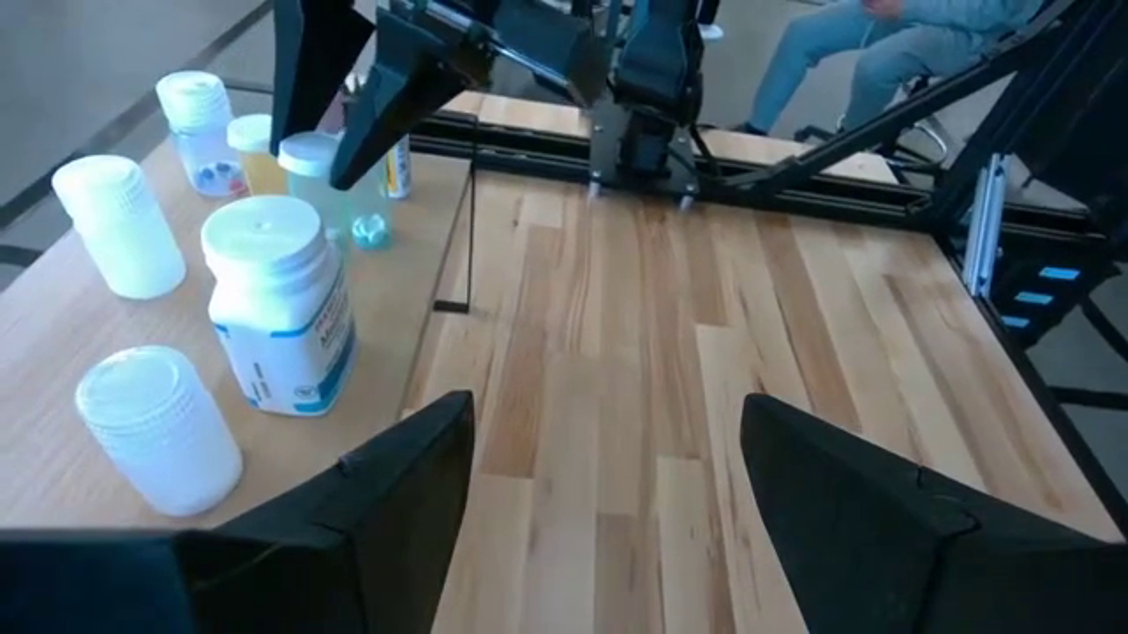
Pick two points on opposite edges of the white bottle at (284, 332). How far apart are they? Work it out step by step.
Actual size ~ 9.1 cm
Opposite edges: (257, 196), (301, 415)
Size in pixels = sqrt((301 - 257)**2 + (415 - 196)**2) = 223 px
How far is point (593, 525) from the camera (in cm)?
38.3
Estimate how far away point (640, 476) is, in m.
0.41
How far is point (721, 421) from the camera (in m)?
0.46
